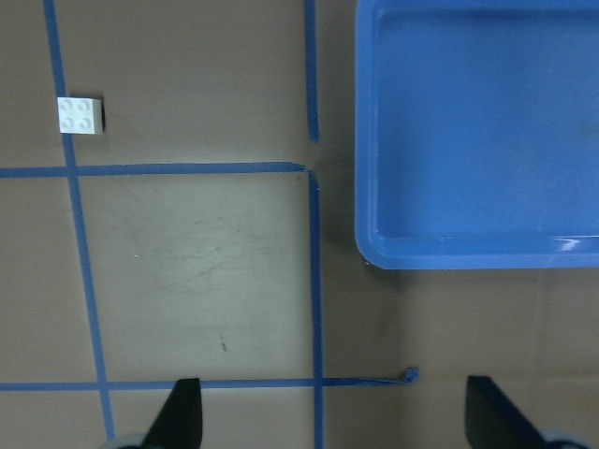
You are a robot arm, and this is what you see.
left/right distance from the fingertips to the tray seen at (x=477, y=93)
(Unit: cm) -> right 14.6 centimeters
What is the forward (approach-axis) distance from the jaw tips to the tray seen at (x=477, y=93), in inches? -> roughly 9.7 inches
